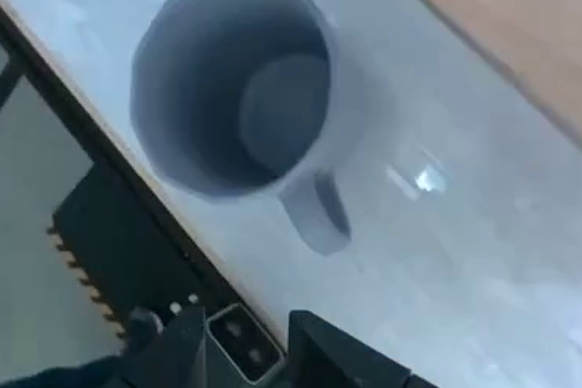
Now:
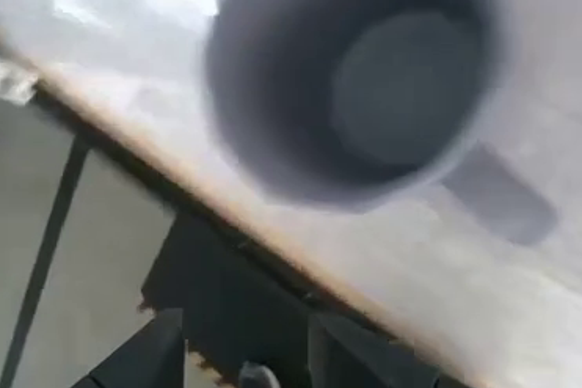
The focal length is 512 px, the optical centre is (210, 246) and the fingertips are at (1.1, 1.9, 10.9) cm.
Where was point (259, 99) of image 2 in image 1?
[175, 105]
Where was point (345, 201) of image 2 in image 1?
[224, 195]
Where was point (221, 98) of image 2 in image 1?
[145, 101]
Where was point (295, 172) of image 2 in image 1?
[193, 168]
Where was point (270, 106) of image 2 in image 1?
[183, 111]
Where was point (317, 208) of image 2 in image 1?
[203, 197]
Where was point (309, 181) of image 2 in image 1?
[201, 177]
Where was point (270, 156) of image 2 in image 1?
[175, 153]
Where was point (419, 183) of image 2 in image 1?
[271, 189]
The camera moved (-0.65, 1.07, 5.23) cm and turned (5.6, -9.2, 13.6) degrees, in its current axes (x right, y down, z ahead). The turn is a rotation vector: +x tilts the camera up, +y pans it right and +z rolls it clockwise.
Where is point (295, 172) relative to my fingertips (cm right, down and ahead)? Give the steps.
In image 1: (193, 168)
Lens distortion: small
Corrected for the turn = (193, 168) rotated by (-5.6, 9.2, -13.6) degrees = (263, 214)
Disparity in y = 214 − 172 = 42 px
Pixels from centre = 214 − 246 = -32 px
Depth = (focal length × move down − pixels from centre × move ahead) / disparity = (512 × 1.07 − (-32) × 5.23) / 42 = (547.84 − (-167.36)) / 42 = 715.2 / 42 = 17.0 cm
Right of the camera = (x − centre x) × depth / focal length = (295 − 210) × 17.0 / 512 = 2.8 cm
Down from the camera = (y − centre y) × depth / focal length = (172 − 246) × 17.0 / 512 = -2.5 cm
From the fingertips = (right, down, depth) − fingertips = (2.8, -2.5, 17.0) − (1.1, 1.9, 10.9) = (1.7, -4.4, 6.1) cm
Between the fingers? no
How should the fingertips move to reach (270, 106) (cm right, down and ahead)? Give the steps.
In image 1: (183, 111)
Lens distortion: small
Corrected for the turn = (183, 111) rotated by (-5.6, 9.2, -13.6) degrees = (240, 163)
Disparity in y = 163 − 106 = 57 px
Pixels from centre = 163 − 246 = -83 px
Depth = (focal length × move down − pixels from centre × move ahead) / disparity = (512 × 1.07 − (-83) × 5.23) / 57 = (547.84 − (-434.09)) / 57 = 981.93 / 57 = 17.2 cm
Right of the camera = (x − centre x) × depth / focal length = (270 − 210) × 17.2 / 512 = 2.0 cm
Down from the camera = (y − centre y) × depth / focal length = (106 − 246) × 17.2 / 512 = -4.7 cm
From the fingertips = (right, down, depth) − fingertips = (2.0, -4.7, 17.2) − (1.1, 1.9, 10.9) = (0.9, -6.6, 6.3) cm
Between the fingers? no
